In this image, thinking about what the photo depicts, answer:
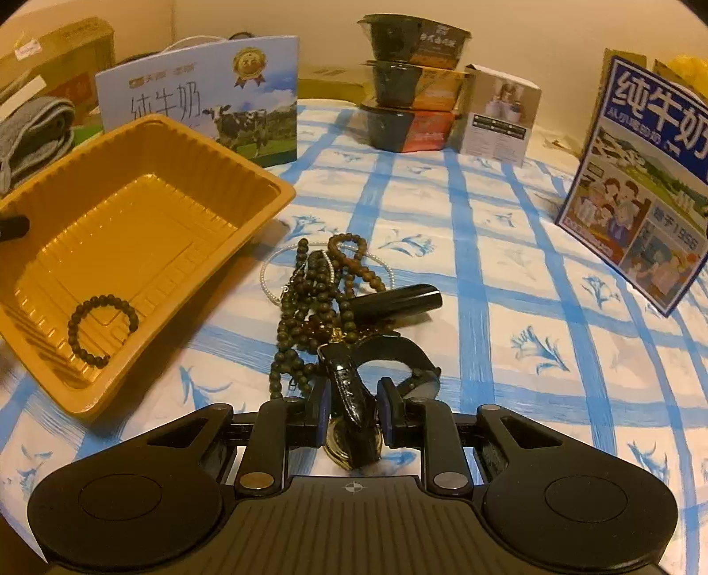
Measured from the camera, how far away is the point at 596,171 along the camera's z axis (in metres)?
0.330

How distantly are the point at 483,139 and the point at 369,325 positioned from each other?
0.514 metres

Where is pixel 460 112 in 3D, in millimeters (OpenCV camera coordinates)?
(210, -377, 539)

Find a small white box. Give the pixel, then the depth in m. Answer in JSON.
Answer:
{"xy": [500, 115], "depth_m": 0.504}

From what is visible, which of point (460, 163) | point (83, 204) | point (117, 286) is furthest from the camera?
point (460, 163)

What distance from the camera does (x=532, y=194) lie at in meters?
0.483

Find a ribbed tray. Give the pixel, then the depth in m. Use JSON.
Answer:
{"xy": [145, 212], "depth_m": 0.296}

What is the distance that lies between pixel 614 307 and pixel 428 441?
368 mm

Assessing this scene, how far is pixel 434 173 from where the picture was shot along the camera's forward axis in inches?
19.00

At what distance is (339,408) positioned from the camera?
174mm

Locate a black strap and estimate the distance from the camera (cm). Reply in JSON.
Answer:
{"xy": [349, 389], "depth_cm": 17.2}

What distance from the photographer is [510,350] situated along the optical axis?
0.246 m

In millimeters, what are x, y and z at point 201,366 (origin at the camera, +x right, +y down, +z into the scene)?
(-107, 43, 213)

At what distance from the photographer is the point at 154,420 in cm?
17.8

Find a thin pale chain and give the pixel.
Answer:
(275,277)

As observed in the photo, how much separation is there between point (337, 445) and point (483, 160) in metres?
0.592

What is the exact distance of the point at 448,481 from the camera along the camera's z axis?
5.6 centimetres

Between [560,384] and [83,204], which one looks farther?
[83,204]

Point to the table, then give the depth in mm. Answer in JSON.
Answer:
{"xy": [508, 274], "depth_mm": 316}

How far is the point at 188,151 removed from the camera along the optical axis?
0.296 meters

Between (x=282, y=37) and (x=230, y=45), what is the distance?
0.239ft

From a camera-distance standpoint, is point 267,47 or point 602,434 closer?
point 602,434
